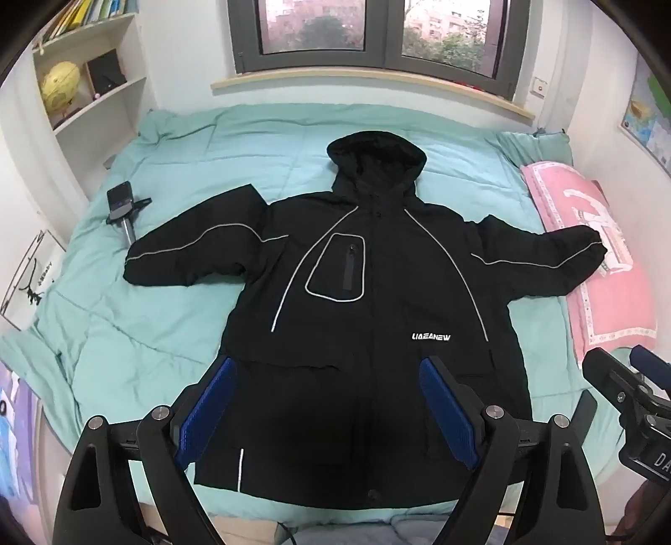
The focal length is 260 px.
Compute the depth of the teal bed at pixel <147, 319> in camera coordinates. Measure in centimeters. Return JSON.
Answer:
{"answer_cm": 43.5}
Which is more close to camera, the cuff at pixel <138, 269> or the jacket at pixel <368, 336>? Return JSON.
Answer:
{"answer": "jacket"}
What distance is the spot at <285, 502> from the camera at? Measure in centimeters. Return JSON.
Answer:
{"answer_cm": 25.3}
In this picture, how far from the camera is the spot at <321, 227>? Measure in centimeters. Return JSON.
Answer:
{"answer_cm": 53.7}
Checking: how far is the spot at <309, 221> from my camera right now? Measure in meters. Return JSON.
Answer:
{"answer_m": 0.540}
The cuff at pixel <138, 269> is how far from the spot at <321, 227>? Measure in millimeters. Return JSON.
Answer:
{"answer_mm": 437}
